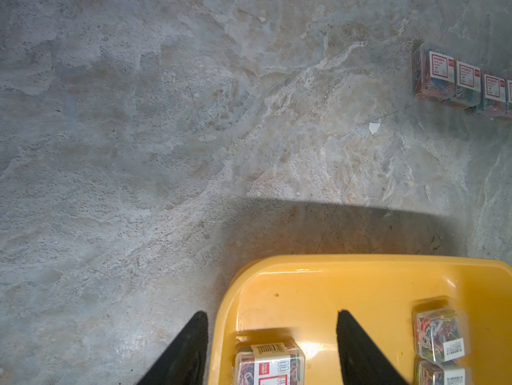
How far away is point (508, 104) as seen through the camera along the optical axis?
12.40 inches

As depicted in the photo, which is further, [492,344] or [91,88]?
[492,344]

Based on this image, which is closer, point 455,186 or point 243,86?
point 243,86

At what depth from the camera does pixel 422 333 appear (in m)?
0.252

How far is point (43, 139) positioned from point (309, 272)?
28.1 cm

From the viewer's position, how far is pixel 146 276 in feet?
0.695

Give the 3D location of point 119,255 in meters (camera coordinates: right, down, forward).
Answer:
(-0.126, 0.055, 0.209)

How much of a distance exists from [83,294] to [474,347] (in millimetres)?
454

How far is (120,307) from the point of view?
0.205 m

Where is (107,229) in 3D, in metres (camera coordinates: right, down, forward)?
(-0.136, 0.032, 0.209)

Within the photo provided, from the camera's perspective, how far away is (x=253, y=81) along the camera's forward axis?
0.828ft

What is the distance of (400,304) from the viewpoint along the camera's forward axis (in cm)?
26.2

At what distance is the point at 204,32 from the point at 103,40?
3.83 inches

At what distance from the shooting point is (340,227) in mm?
260

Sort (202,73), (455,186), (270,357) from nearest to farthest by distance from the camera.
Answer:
(270,357)
(202,73)
(455,186)

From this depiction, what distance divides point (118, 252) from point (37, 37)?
0.641 ft

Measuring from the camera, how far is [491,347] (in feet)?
0.792
